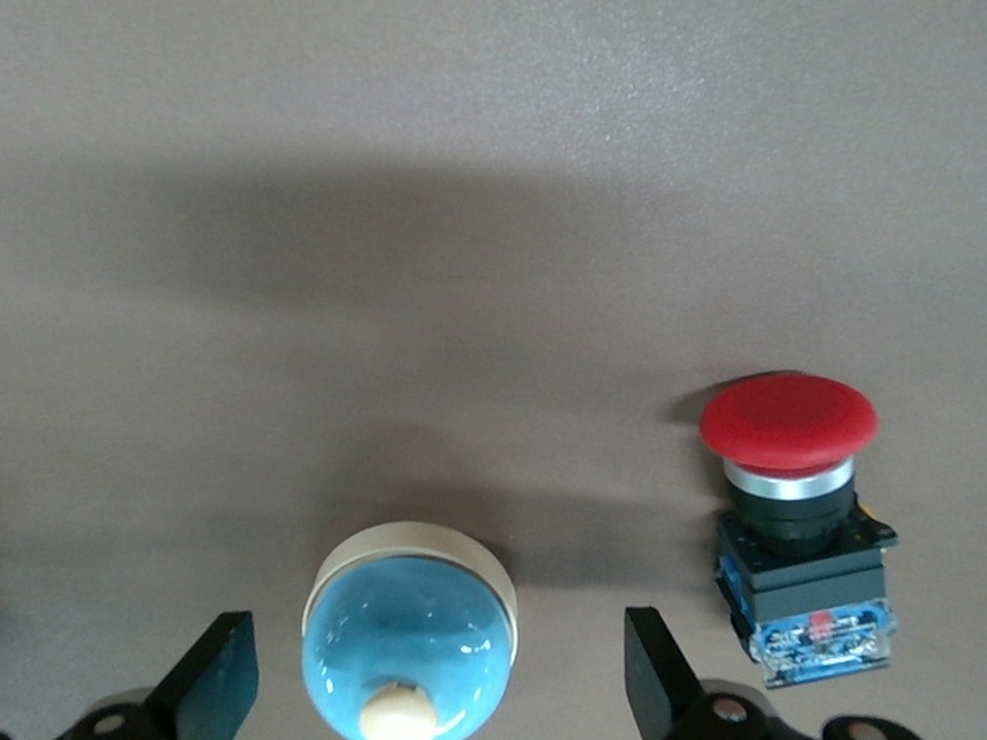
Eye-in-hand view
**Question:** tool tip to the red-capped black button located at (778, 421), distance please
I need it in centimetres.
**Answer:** 9.7 centimetres

